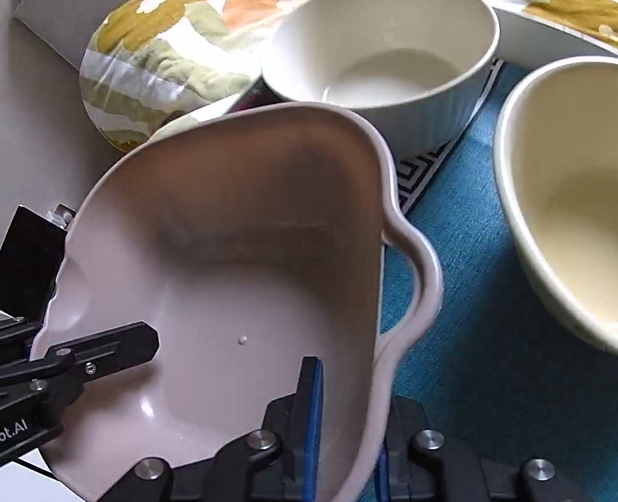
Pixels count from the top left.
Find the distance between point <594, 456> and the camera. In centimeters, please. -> ~8.7 centimeters.
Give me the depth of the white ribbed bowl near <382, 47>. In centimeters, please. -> ~18.3 centimeters.
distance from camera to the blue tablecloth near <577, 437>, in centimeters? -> ~9.3 centimeters.
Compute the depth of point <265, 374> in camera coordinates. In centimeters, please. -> ~14.4 centimeters.
